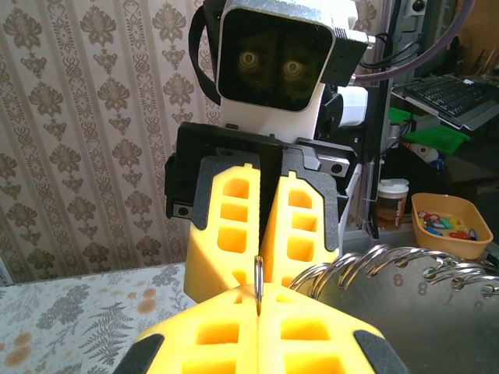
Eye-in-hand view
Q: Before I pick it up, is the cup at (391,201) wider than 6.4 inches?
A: no
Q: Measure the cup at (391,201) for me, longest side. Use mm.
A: 121 millimeters
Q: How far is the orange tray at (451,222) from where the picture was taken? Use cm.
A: 87.1 centimeters
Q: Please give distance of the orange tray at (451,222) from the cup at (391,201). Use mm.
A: 201 millimeters
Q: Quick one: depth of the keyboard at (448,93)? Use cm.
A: 72.8 centimeters
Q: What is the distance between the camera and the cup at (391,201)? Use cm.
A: 84.4 centimeters
